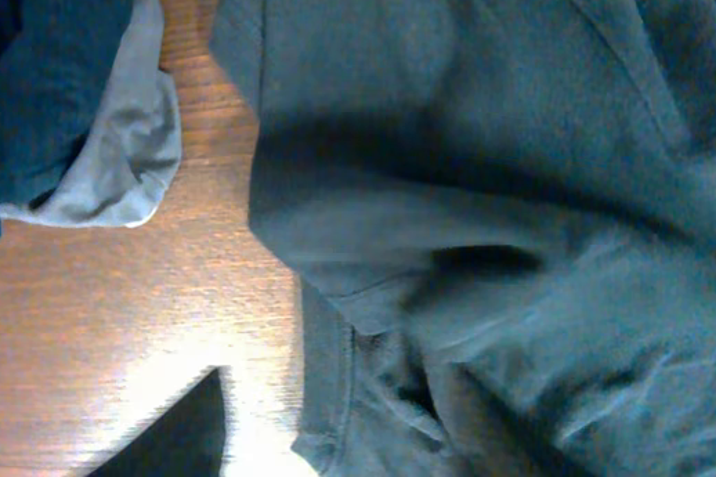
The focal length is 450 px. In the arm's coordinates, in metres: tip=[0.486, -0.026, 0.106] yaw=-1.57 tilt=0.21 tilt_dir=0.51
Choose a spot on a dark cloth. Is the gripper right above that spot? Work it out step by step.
Dark cloth: at (517, 202)
Going straight down, the gripper lands at: (363, 255)
Gap right in the image ≈ 0.059 m
Gap up in the image ≈ 0.022 m
Image right, in the arm's axes = (cos(yaw), sin(yaw)) = (cos(-1.57), sin(-1.57)) = (0.001, -1.000)
Image up, in the arm's axes = (-sin(yaw), cos(yaw)) = (1.000, 0.001)
Move = gap right × image right + gap up × image up = 0.059 × (0.001, -1.000) + 0.022 × (1.000, 0.001) = (0.022, -0.059) m
Target = tip + move = (0.486, -0.026) + (0.022, -0.059) = (0.508, -0.085) m
Distance to move = √(0.022² + (-0.059)²) = 0.063 m
Lined up (within 0.02 m)? 0.063 ≥ 0.02, so no
